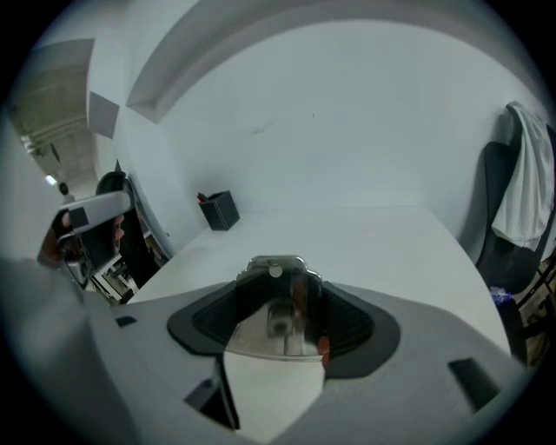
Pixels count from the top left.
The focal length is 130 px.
Looking through the camera, the spot at pixel (x=373, y=138) is about 279 mm away.
Of the spot at pixel (x=358, y=157) and the spot at pixel (x=220, y=175), the one with the larger depth is the spot at pixel (x=220, y=175).
Measured from the camera, the farther of the spot at pixel (x=199, y=176) and the spot at pixel (x=203, y=253) is the spot at pixel (x=199, y=176).
The distance from the camera to the spot at pixel (x=237, y=222) comes out to 498 mm.
